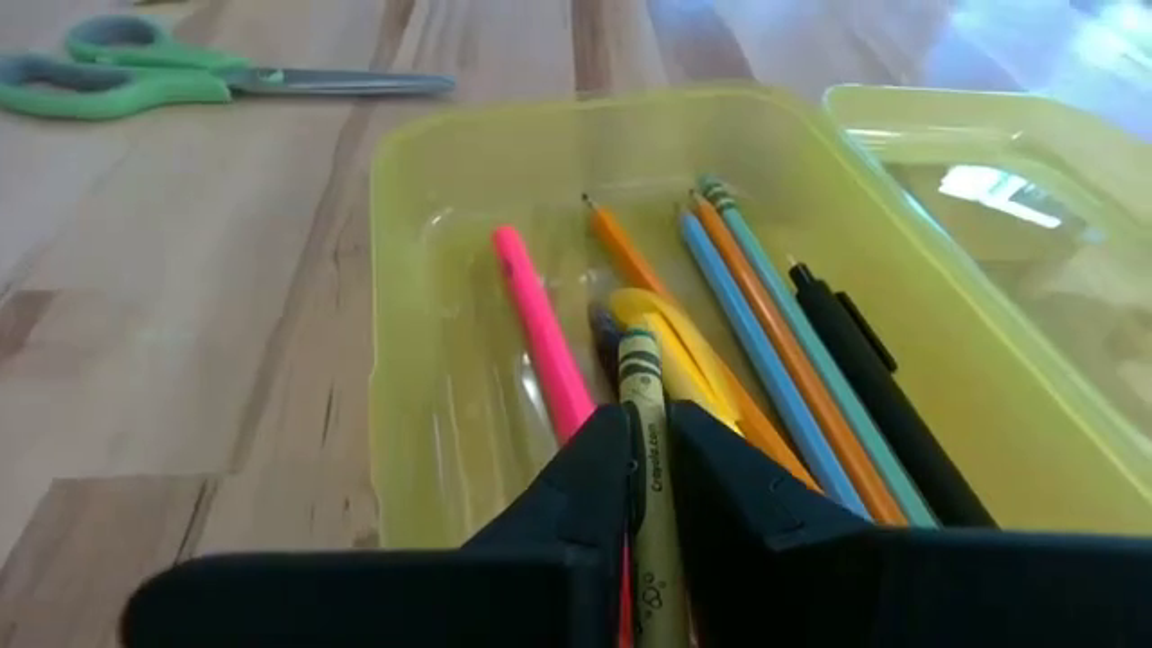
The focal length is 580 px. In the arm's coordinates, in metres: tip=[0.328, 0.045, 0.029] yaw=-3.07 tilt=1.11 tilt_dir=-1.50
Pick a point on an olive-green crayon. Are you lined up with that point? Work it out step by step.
Olive-green crayon: pixel (643, 425)
Spot straight below the gripper: (632, 514)
Gap right in the picture ≈ 0.000 m
Gap up in the picture ≈ -0.006 m (as if seen from straight overhead; perspective puts the point's pixel above the landing spot)
Picture right, in the arm's axes = (cos(yaw), sin(yaw)) = (cos(-3.07), sin(-3.07)) = (-0.997, -0.072)
Picture up, in the arm's axes = (-sin(yaw), cos(yaw)) = (0.072, -0.997)
Move = gap right × picture right + gap up × picture up = 0.000 × (-0.997, -0.072) + (-0.006) × (0.072, -0.997) = (0.000, 0.006) m
Target = tip + move = (0.328, 0.045) + (0.000, 0.006) = (0.328, 0.051) m
Length of the move = √(0.000² + 0.006²) = 0.006 m
Lined up (within 0.02 m)? 0.006 < 0.02, so yes
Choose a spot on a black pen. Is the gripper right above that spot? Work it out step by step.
Black pen: pixel (881, 407)
Spot straight below the gripper: (632, 514)
Gap right in the picture ≈ 0.066 m
Gap up in the picture ≈ 0.026 m
Picture right, in the arm's axes = (cos(yaw), sin(yaw)) = (cos(-3.07), sin(-3.07)) = (-0.997, -0.072)
Picture up, in the arm's axes = (-sin(yaw), cos(yaw)) = (0.072, -0.997)
Move = gap right × picture right + gap up × picture up = 0.066 × (-0.997, -0.072) + 0.026 × (0.072, -0.997) = (-0.064, -0.031) m
Target = tip + move = (0.328, 0.045) + (-0.064, -0.031) = (0.264, 0.014) m
Length of the move = √((-0.064)² + (-0.031)²) = 0.071 m
Lined up (within 0.02 m)? 0.071 ≥ 0.02, so no
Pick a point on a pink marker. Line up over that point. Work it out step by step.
Pink marker: pixel (540, 350)
Spot straight below the gripper: (632, 514)
Gap right in the picture ≈ -0.023 m
Gap up in the picture ≈ 0.041 m
Picture right, in the arm's axes = (cos(yaw), sin(yaw)) = (cos(-3.07), sin(-3.07)) = (-0.997, -0.072)
Picture up, in the arm's axes = (-sin(yaw), cos(yaw)) = (0.072, -0.997)
Move = gap right × picture right + gap up × picture up = -0.023 × (-0.997, -0.072) + 0.041 × (0.072, -0.997) = (0.026, -0.039) m
Target = tip + move = (0.328, 0.045) + (0.026, -0.039) = (0.354, 0.006) m
Length of the move = √(0.026² + (-0.039)²) = 0.047 m
Lined up to begin with (within 0.02 m)? 0.047 ≥ 0.02, so no
